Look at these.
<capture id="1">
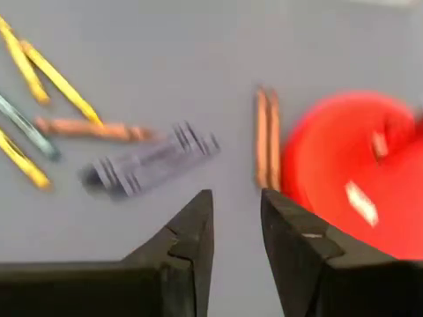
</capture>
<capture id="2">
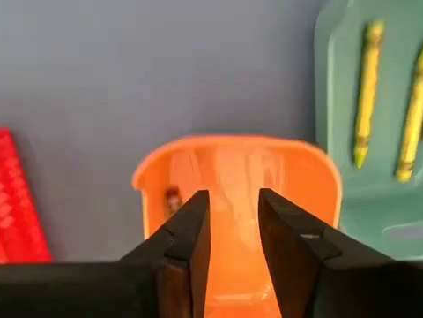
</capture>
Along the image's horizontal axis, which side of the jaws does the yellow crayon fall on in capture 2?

right

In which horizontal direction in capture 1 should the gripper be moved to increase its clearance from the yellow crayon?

right

